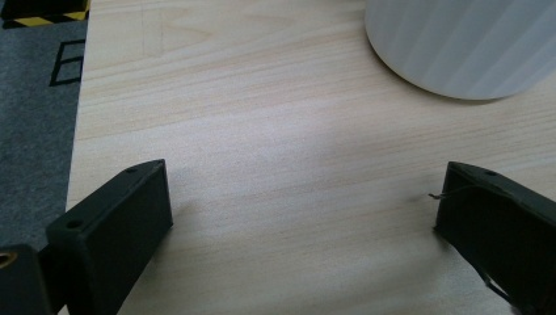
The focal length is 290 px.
- lens-to-point at x=151, y=171 distance (m): 0.08
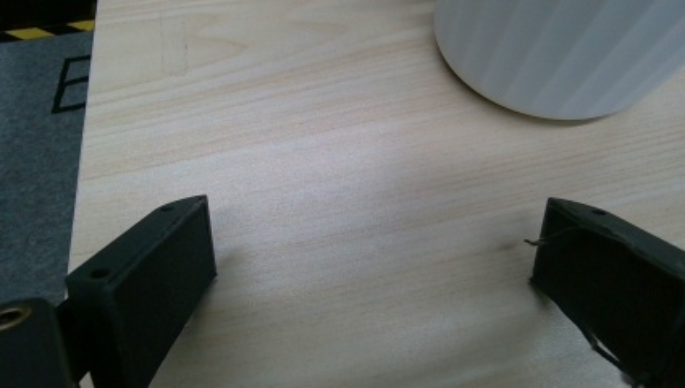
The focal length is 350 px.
- lens-to-point at x=15, y=270 distance (m): 0.72
